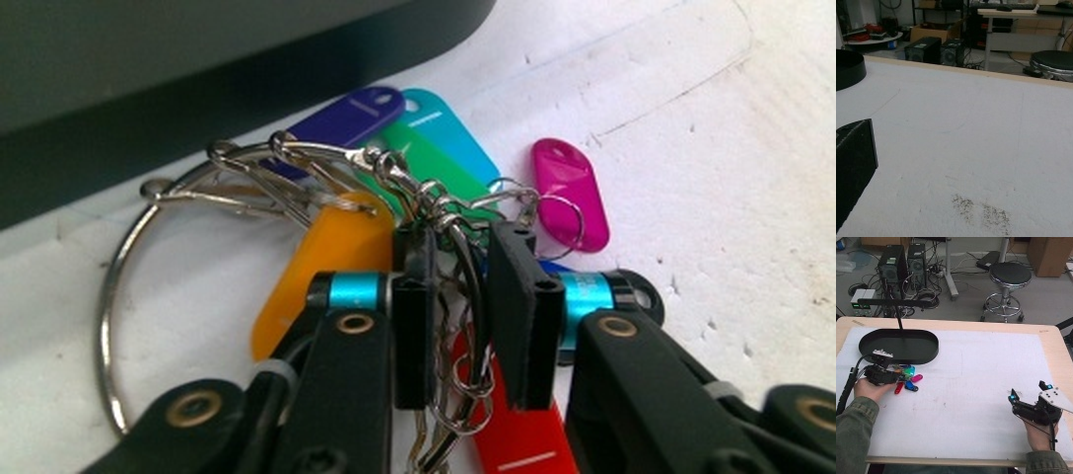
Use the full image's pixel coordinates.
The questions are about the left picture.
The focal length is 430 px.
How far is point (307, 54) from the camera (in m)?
0.110
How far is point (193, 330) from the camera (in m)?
0.104
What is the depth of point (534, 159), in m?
0.142
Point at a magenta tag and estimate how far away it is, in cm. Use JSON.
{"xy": [566, 186], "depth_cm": 13.7}
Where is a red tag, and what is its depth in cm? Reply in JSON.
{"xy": [514, 435], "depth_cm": 9.2}
